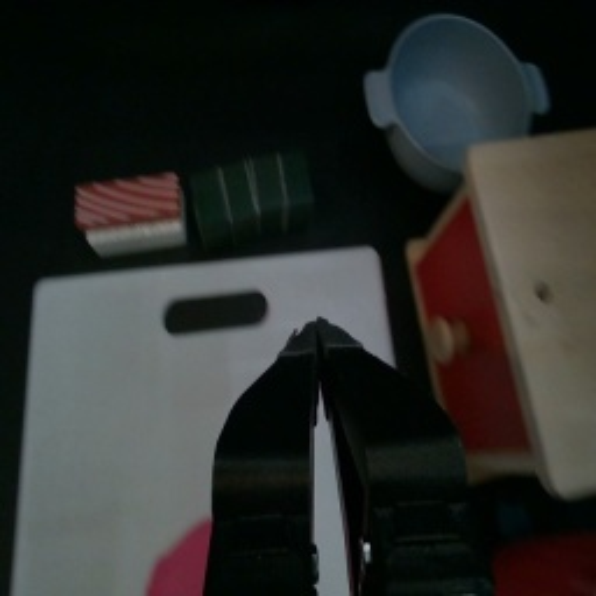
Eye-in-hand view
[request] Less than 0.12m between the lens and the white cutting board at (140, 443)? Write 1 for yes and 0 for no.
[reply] 0
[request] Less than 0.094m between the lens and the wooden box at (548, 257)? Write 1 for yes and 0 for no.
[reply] 0
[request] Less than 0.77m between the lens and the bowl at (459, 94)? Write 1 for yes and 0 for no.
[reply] 1
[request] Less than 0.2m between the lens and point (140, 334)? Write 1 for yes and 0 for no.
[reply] 0
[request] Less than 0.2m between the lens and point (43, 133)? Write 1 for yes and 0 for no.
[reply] 0
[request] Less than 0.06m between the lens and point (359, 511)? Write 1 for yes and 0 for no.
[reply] 0
